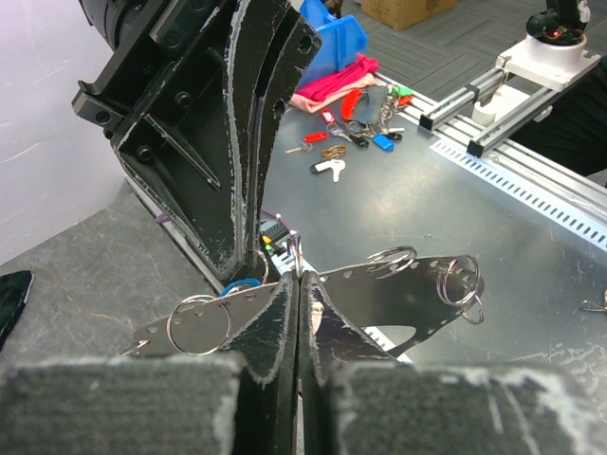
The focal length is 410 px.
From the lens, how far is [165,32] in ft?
0.535

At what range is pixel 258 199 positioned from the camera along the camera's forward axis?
0.556 feet

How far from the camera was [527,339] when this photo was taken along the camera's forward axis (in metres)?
0.517

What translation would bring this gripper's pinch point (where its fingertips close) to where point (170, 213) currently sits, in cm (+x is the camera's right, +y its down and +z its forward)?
(-5.4, -2.5, 2.3)

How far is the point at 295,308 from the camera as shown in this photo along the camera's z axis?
0.366 ft

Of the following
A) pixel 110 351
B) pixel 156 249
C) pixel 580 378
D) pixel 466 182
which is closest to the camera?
pixel 580 378

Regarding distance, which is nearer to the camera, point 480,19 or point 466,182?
point 466,182

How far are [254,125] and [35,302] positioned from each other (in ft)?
1.954

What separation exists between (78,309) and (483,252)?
23.63 inches

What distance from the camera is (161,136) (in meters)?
0.177

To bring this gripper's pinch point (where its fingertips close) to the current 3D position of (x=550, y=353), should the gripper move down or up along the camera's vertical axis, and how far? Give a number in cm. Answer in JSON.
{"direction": "down", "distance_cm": 13.7}

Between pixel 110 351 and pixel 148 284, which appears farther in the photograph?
pixel 148 284

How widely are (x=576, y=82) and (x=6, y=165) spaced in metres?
1.049

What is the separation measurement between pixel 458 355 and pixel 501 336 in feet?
0.211

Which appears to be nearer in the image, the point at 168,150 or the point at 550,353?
the point at 168,150

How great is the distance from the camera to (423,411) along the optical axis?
0.031 metres

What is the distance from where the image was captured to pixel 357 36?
866 mm

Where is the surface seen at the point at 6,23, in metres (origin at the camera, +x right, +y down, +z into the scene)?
(-0.382, -0.263, 0.524)

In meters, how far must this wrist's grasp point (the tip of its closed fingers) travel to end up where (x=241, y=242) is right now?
0.028

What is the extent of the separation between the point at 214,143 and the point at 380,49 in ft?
8.882

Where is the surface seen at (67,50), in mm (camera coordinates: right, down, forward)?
(-340, -255, 587)

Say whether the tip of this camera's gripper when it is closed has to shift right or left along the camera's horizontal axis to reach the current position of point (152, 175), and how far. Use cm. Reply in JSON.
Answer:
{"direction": "left", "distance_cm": 6.6}

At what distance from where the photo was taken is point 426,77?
2.350 m

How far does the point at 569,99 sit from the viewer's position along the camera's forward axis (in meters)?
0.866

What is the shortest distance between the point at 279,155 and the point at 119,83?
60.8 cm

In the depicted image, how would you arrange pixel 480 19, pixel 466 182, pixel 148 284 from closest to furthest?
1. pixel 148 284
2. pixel 466 182
3. pixel 480 19

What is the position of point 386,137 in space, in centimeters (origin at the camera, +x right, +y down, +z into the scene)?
(15.8, -17.1, 78.1)
